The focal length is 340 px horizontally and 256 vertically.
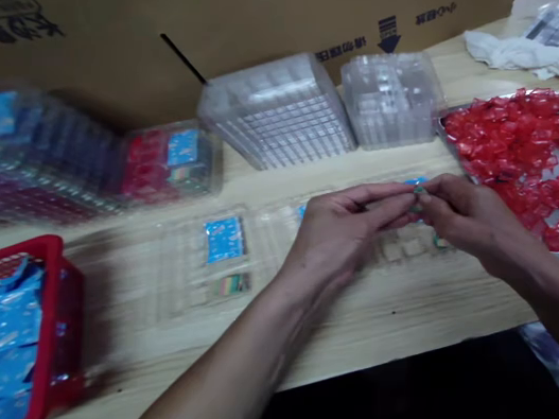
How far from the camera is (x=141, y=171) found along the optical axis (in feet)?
1.636

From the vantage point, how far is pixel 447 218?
24.4cm

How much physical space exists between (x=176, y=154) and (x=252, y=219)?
163 mm

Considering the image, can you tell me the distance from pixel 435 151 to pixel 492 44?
0.302m

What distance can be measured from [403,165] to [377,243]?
14.7cm

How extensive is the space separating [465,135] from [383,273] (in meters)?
0.250

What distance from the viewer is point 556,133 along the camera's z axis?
0.346m

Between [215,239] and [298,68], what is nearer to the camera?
[298,68]

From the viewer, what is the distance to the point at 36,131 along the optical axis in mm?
445

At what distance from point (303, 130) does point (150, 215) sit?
25.1 cm

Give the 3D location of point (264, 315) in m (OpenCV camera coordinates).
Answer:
(-0.007, 0.094, 0.266)

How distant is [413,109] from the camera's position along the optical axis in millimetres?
372

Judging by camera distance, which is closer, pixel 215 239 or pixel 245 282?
pixel 245 282

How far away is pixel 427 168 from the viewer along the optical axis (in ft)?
1.329

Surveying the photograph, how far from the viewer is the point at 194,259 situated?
45.6cm

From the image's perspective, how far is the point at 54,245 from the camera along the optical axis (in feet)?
1.475

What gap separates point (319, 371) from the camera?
1.094 ft

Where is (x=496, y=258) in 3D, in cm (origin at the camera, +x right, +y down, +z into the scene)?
(15.1, 5.0, 21.9)

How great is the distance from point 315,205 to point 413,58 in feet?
1.083

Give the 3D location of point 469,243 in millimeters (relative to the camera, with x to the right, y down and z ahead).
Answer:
(136, 37, 229)
